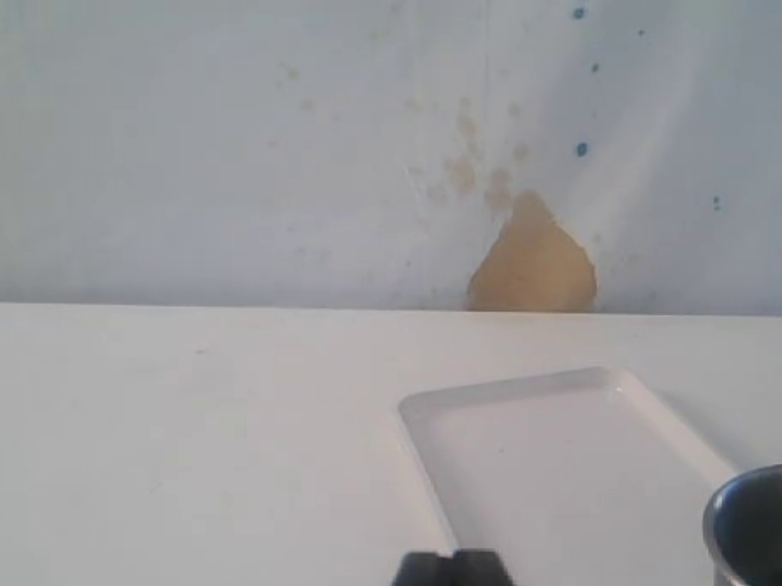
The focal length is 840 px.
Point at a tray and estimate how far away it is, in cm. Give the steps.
Pixel: (568, 487)
Endpoints: (446, 524), (733, 461)
Size in pixels = sqrt((733 - 446)^2 + (524 - 461)^2) = 294 px
Actual size: about 17.9 cm
Distance from the camera = focal length * actual size / size in pixels = 840 * 17.9 / 294 = 51.1 cm
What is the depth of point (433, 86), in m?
0.70
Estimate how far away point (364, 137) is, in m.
0.71
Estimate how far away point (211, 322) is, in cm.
74.6
